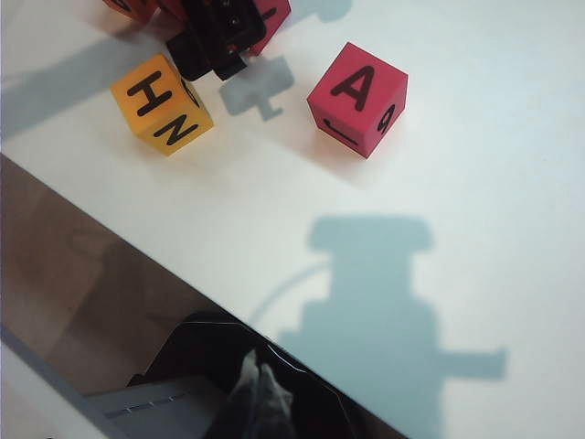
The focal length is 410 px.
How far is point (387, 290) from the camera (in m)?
0.31
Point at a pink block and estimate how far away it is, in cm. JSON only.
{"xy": [358, 100], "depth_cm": 28.4}
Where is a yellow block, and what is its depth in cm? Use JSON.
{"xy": [165, 113], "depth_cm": 31.3}
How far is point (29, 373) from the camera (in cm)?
36.4
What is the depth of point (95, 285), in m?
1.21
